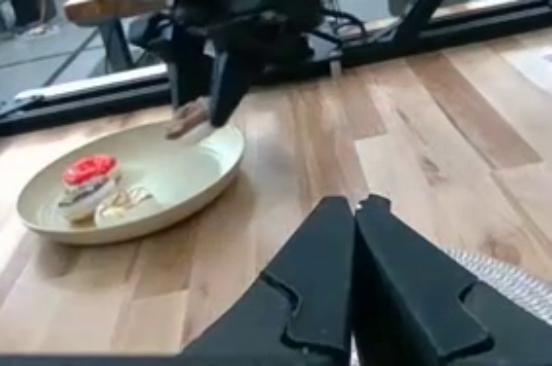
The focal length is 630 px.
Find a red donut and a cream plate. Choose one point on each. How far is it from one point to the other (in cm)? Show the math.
Red donut: pixel (94, 166), depth: about 58.2 cm
Cream plate: pixel (182, 172), depth: about 58.6 cm
Difference across the image: about 8.0 cm
Depth difference = 58.6 - 58.2 = 0.4 cm
Total distance = sqrt(difference across the image^2 + depth difference^2) = sqrt(8.0^2 + 0.4^2) = 8.0 cm
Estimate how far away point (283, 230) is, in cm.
46.5
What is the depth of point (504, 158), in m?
0.502
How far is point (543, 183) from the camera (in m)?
0.453
